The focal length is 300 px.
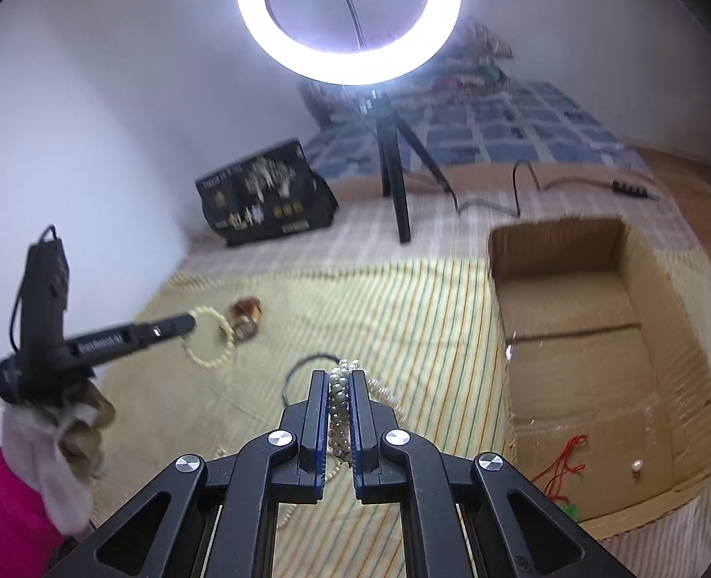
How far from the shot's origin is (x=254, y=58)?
2.406 feet

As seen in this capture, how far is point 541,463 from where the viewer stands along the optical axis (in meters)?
0.159

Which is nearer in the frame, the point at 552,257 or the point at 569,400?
the point at 569,400

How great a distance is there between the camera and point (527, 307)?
0.830ft

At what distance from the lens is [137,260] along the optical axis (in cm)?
49.2

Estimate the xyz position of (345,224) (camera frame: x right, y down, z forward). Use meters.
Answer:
(-0.015, -0.102, 0.470)

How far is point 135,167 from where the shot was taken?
0.465 metres

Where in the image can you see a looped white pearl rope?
(342,402)

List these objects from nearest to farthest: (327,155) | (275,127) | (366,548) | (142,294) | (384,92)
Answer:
(366,548) → (384,92) → (142,294) → (327,155) → (275,127)

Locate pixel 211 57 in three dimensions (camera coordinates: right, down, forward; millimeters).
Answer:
(-387, -660, 584)

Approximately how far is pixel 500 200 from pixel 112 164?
699 millimetres

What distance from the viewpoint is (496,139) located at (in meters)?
0.589

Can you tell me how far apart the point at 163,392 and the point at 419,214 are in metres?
0.443

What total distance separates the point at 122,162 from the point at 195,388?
48.4 cm

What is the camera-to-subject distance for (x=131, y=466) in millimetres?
257

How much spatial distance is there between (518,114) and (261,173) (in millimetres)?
755

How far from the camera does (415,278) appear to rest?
1.097 feet

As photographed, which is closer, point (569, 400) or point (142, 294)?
point (569, 400)
